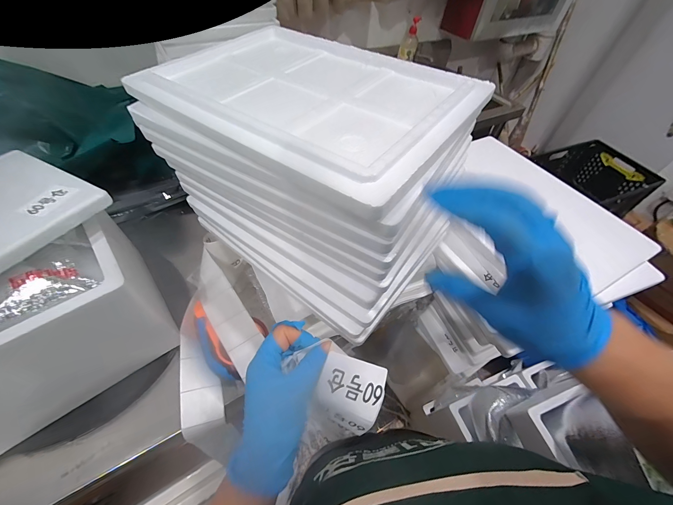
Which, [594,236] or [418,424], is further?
[418,424]

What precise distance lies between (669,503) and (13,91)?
1320mm

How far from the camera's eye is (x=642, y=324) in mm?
1031

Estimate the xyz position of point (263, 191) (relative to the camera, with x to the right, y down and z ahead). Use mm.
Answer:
(-83, -70, 326)

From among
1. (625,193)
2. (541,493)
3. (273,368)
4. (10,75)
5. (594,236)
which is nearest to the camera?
(541,493)

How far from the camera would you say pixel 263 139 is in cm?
27.7

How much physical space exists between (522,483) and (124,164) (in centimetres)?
95.1

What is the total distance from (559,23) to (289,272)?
2.121m

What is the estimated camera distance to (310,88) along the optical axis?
35.4 centimetres

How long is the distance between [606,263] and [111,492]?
5.241ft

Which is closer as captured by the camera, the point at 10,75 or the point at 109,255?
the point at 109,255

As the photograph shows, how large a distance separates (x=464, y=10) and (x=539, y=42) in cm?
69.9

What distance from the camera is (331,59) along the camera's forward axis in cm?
41.0

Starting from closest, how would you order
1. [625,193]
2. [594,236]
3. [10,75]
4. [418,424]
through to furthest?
1. [594,236]
2. [10,75]
3. [418,424]
4. [625,193]

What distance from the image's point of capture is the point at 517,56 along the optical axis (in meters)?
1.729

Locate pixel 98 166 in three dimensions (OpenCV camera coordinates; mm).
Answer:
(-579, -209, 689)

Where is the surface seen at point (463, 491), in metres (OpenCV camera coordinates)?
(0.085, 0.160, 0.190)

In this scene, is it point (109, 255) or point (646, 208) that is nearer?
point (109, 255)

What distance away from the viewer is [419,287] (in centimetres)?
58.6

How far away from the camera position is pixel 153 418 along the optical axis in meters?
0.471

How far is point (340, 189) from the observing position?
0.235 metres

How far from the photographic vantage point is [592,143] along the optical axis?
4.945ft

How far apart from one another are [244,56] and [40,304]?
43.2 centimetres
